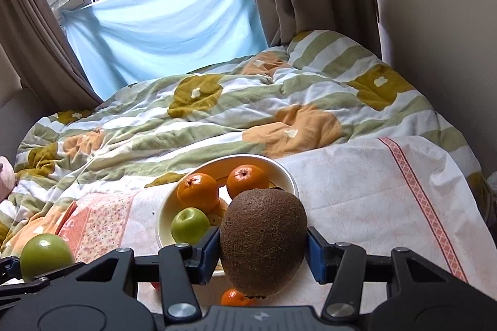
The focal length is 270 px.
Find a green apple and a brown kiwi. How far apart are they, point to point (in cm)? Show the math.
Green apple: pixel (190, 224), depth ≈ 32.1 cm
Brown kiwi: pixel (263, 240), depth ≈ 11.6 cm
Difference across the image ≈ 9.4 cm
Depth difference = 32.1 − 11.6 = 20.5 cm
Straight-line distance = √(difference across the image² + depth difference²) = √(9.4² + 20.5²) = 22.6 cm
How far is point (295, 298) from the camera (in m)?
0.277
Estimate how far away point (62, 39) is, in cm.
116.4
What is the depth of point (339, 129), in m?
0.733
